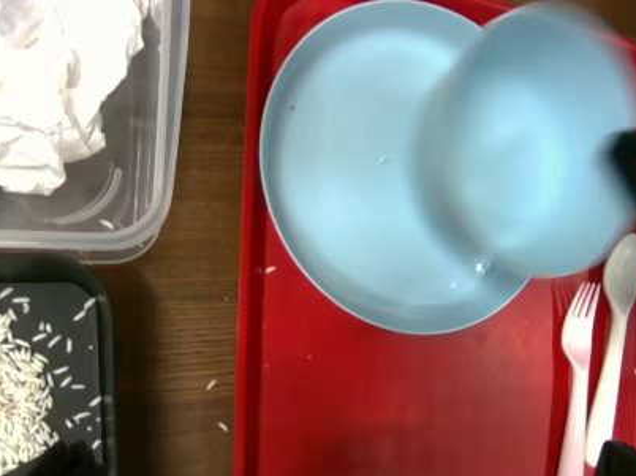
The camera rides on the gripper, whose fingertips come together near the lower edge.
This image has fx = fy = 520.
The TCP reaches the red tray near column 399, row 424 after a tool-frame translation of 30 mm right, 130 mm down and 161 mm forward.
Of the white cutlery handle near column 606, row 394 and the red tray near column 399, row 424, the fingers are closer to the red tray.
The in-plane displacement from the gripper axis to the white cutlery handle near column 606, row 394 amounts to 172 mm right and 142 mm down.
